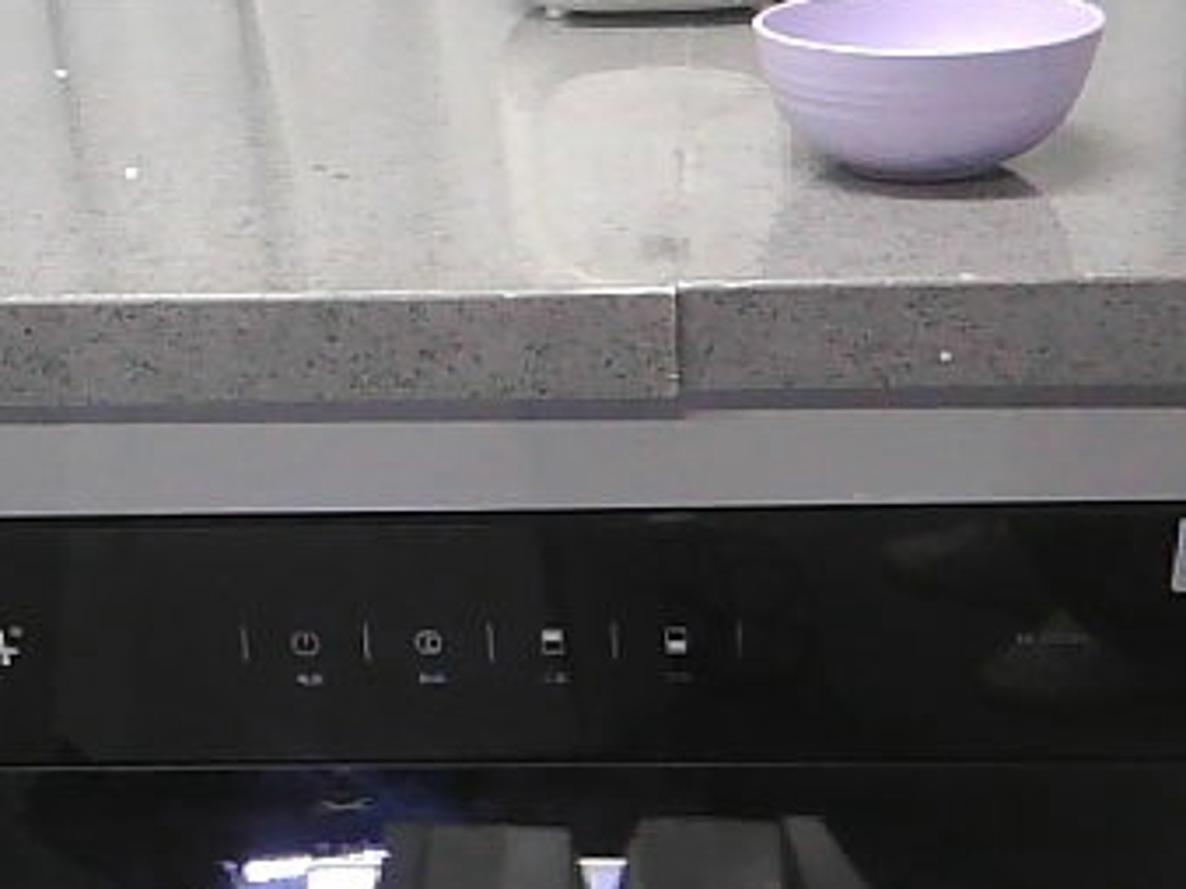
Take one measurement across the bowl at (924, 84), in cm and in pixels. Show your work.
Real span ≈ 11.7 cm
Opposite edges: (771, 84), (1082, 84)
Apparent span = 1082 − 771 = 311 px
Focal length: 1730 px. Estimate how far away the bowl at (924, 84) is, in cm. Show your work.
Depth = focal length × real span ÷ apparent span = 1730 × 11.7 ÷ 311 = 65.1 cm
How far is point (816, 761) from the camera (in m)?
0.68
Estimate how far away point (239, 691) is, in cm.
67.8
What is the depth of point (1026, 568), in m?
0.64
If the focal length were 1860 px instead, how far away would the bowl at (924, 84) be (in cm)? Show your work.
Depth = focal length × real span ÷ apparent span = 1860 × 11.7 ÷ 311 = 70.0 cm
